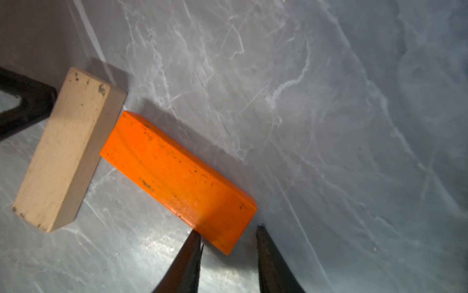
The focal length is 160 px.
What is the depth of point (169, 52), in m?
0.106
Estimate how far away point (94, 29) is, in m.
0.112
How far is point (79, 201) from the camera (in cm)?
10.7
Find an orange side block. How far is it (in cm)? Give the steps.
Location: (179, 180)
Edges: (111, 131), (244, 229)
Size in the image = √((244 - 111)² + (229 - 131)²) = 165 px
True size ≈ 9.0 cm
Depth = focal length × true size / size in the image = 160 × 9.0 / 165 = 8.7 cm
